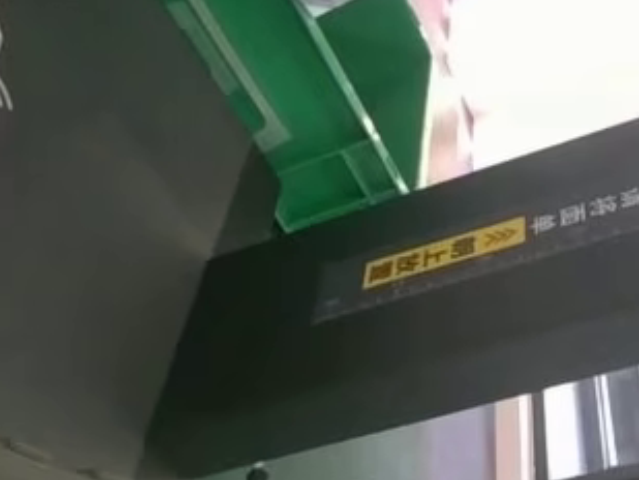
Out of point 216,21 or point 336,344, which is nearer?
point 336,344

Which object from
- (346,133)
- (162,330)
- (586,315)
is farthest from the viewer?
(346,133)

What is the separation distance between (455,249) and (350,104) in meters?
0.245

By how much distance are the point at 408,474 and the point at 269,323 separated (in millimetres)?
378

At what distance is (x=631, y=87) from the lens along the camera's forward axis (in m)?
4.013

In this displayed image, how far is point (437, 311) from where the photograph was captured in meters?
0.449

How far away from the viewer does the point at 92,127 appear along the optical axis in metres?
0.544

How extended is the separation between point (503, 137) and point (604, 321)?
391.7 centimetres

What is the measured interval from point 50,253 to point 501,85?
13.203 feet

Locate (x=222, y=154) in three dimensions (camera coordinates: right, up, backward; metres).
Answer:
(-0.065, 0.060, -0.669)

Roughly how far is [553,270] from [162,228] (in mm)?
251

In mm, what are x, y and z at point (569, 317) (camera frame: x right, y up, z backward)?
(116, -35, -400)

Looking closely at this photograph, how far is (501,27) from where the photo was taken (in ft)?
14.344

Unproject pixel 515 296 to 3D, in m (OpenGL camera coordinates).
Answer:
(0.096, -0.027, -0.426)

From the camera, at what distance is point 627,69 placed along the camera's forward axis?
4050 mm

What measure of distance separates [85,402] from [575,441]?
11.077 ft

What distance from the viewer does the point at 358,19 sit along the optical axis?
95.5 centimetres

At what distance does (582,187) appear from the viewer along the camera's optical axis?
46.2cm

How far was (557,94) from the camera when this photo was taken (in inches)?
163.52

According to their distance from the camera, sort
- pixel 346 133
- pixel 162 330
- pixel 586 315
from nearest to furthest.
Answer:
1. pixel 586 315
2. pixel 162 330
3. pixel 346 133

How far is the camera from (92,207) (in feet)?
1.700

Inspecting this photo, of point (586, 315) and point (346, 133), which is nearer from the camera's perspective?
point (586, 315)

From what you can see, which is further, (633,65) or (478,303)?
(633,65)
